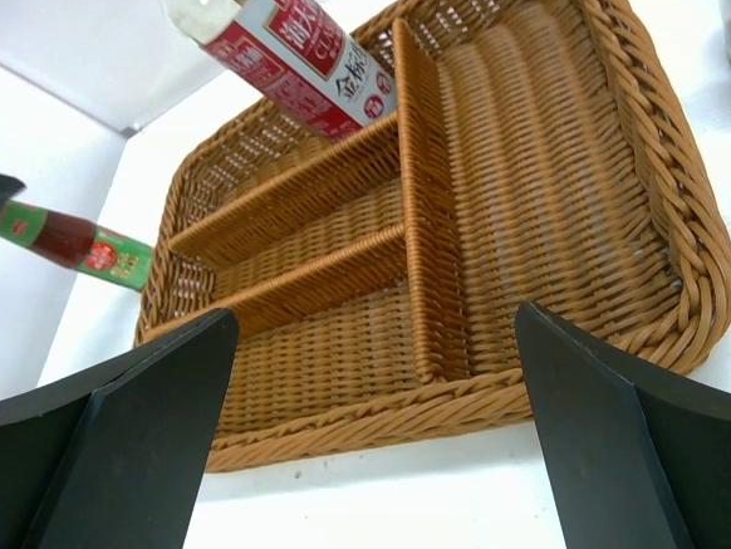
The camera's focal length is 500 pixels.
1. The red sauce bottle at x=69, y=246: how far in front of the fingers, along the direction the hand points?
23.1 cm
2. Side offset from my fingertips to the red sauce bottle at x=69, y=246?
left 30.6 cm
